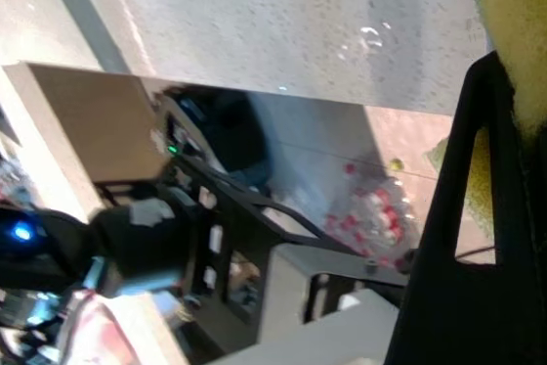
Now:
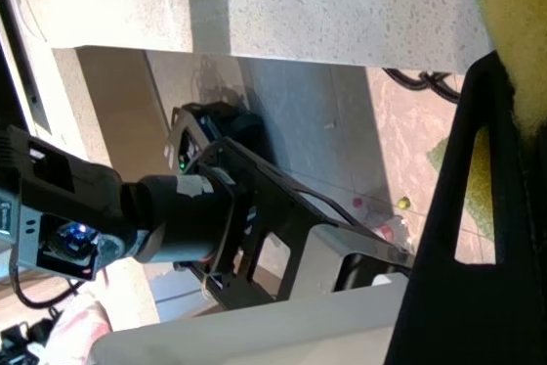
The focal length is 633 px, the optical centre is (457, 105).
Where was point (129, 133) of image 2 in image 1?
[108, 124]
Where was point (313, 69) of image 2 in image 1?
hidden
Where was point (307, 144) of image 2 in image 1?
[292, 114]
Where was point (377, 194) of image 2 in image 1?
[369, 158]
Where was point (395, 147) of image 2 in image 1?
[380, 110]
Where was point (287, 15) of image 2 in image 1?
[205, 41]
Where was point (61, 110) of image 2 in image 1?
[24, 123]
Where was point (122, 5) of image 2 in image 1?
[51, 25]
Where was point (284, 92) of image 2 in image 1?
hidden
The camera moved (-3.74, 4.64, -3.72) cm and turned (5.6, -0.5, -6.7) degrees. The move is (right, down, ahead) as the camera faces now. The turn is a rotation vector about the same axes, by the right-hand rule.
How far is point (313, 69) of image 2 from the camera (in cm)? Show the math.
In image 1: hidden, so can't triangulate
Depth ≈ 222.6 cm
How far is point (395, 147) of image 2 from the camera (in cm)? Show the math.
In image 1: (380, 110)
Lens distortion: small
Corrected for the turn = (380, 110) rotated by (-5.6, 0.5, 6.7) degrees = (382, 163)
Parallax in y = 163 − 147 = 16 px
Pixels from centre = 163 − 105 = 58 px
Depth = (focal length × move down − pixels from centre × move ahead) ÷ parallax = (633 × 4.64 − 58 × (-3.72)) ÷ 16 = (2937.12 − (-215.76)) ÷ 16 = 3152.88 ÷ 16 = 197.1 cm
